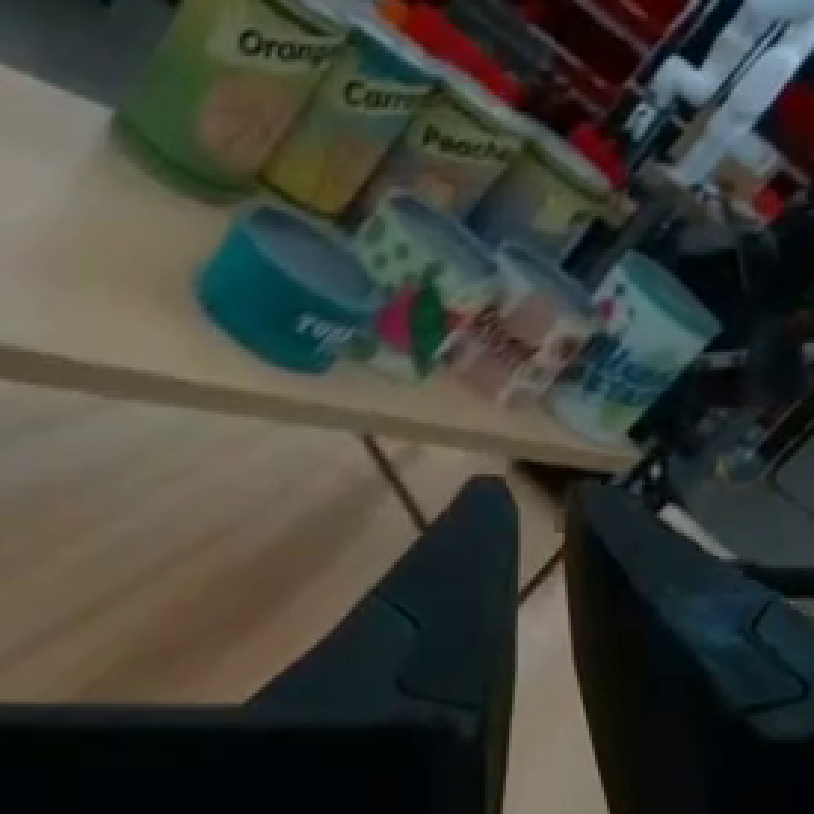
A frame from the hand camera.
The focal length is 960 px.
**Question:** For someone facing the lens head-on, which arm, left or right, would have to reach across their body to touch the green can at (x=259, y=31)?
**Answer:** Left

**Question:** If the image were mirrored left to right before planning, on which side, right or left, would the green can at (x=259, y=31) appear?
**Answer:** Right

